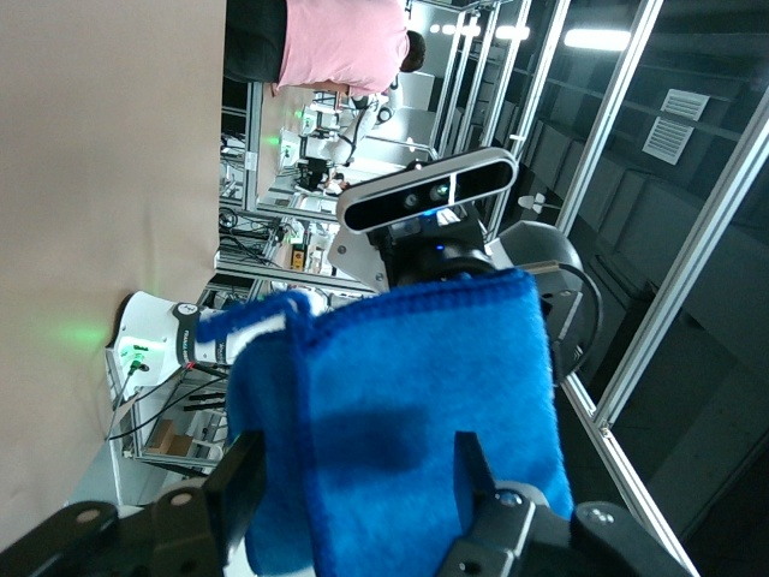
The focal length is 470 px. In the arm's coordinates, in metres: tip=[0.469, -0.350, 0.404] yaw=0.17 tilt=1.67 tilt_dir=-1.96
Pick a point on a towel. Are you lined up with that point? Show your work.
Towel: pixel (409, 421)
Where the gripper would land if it went straight down: (359, 469)
Gap right in the picture ≈ 0.014 m
Gap up in the picture ≈ -0.012 m (measured in the arm's xy plane; from this camera angle, the point appears above the landing spot)
Picture right, in the arm's axes = (cos(yaw), sin(yaw)) = (cos(0.17), sin(0.17)) = (0.986, 0.169)
Picture up, in the arm's axes = (-sin(yaw), cos(yaw)) = (-0.169, 0.986)
Move = gap right · picture right + gap up · picture up = 0.014 · (0.986, 0.169) + (-0.012) · (-0.169, 0.986) = (0.016, -0.009) m
Goal = tip + move = (0.469, -0.350) + (0.016, -0.009) = (0.485, -0.359) m
Distance to move = √(0.016² + (-0.009)²) = 0.018 m
Lined up (within 0.02 m)? 0.018 < 0.02, so yes
